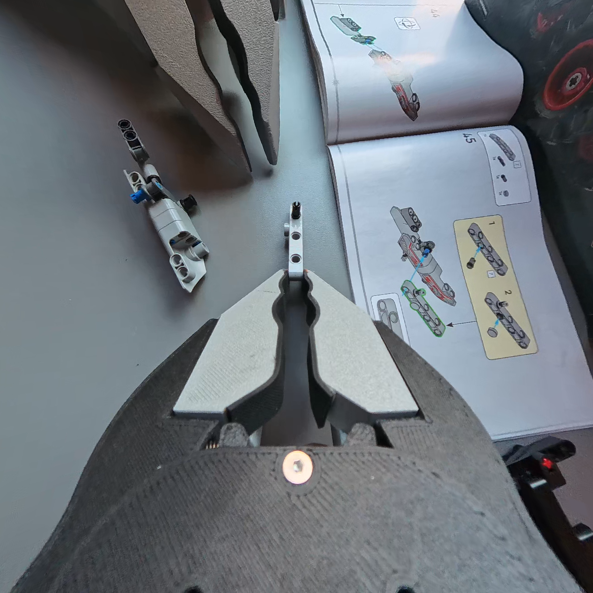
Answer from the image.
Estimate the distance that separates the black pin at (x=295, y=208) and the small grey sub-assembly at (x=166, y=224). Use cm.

It's about 7 centimetres.

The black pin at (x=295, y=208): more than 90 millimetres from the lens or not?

Yep

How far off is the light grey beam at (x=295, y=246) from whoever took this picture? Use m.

Estimated at 0.14 metres.

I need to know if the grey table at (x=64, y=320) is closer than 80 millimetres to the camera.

Nope

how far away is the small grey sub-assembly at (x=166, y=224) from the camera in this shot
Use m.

Somewhere near 0.14 metres.

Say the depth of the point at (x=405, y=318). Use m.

I'd say 0.15 metres.

